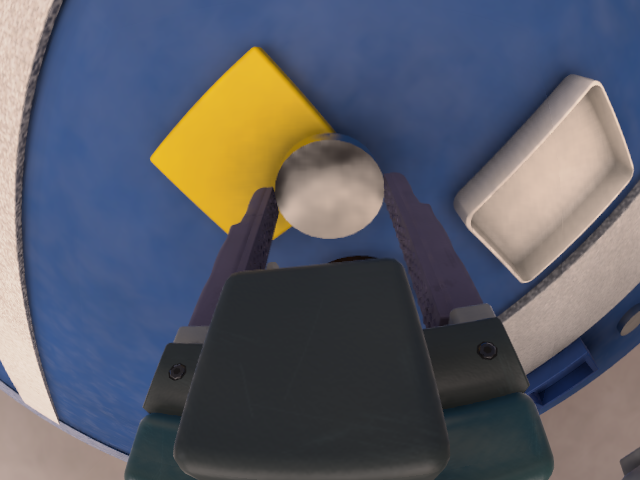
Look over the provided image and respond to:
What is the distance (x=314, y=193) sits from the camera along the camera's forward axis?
0.166 meters

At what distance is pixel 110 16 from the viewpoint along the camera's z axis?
5.05 inches

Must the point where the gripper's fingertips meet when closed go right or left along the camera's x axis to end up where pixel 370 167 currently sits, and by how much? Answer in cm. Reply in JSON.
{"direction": "right", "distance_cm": 2.1}

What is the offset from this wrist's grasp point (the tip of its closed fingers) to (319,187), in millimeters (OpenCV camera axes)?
(-6, -3, -3)

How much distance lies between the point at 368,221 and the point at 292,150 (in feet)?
0.193

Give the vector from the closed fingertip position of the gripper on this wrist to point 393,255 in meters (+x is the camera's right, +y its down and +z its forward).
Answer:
(0.051, 0.037, 0.066)

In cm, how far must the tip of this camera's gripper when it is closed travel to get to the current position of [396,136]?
5.9

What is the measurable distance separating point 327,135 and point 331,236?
2.32 inches

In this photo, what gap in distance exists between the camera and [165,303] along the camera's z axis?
0.270m

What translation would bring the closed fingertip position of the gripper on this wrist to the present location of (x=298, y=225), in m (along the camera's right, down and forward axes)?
(-0.018, 0.017, 0.011)

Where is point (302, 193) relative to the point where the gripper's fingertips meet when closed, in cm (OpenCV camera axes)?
(-1.5, 0.0, 0.0)

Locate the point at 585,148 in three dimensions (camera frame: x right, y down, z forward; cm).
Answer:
(20.5, -7.1, 16.9)

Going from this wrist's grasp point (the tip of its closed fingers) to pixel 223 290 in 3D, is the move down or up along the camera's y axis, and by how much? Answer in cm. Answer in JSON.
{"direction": "down", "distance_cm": 3.4}

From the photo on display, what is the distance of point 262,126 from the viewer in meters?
0.165

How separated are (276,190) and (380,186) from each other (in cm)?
5.6

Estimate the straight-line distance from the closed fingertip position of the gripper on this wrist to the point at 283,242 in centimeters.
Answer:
7.4

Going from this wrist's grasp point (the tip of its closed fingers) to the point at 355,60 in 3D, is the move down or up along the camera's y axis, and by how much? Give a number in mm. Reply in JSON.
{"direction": "up", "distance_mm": 77}

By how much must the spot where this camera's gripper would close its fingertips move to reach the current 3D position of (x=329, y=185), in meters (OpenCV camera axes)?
(0.000, -0.004, -0.003)

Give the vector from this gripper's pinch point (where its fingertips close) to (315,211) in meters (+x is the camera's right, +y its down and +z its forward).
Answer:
(-0.008, 0.010, 0.006)

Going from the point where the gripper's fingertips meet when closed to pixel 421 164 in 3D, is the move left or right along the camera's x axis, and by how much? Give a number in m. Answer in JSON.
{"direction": "right", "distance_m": 0.061}
